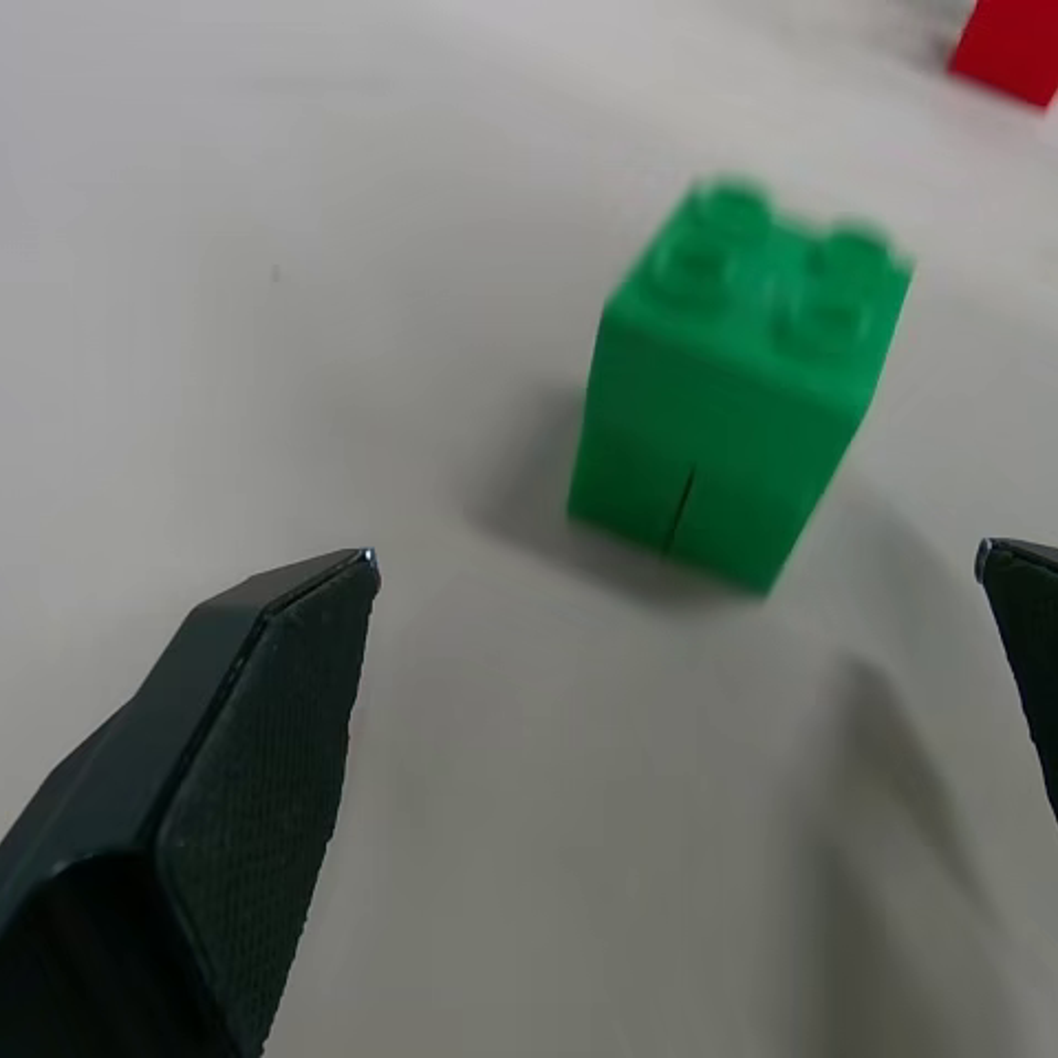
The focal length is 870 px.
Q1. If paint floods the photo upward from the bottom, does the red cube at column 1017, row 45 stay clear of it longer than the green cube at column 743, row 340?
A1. Yes

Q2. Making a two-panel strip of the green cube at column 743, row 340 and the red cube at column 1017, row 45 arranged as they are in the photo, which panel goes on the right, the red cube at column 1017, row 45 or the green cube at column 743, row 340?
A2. The red cube

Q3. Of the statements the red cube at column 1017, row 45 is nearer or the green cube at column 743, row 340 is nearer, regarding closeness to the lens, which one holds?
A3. The green cube is nearer

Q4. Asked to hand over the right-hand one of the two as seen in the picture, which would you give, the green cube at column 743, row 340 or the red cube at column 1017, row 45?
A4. The red cube

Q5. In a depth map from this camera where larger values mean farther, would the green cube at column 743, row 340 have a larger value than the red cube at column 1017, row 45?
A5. No

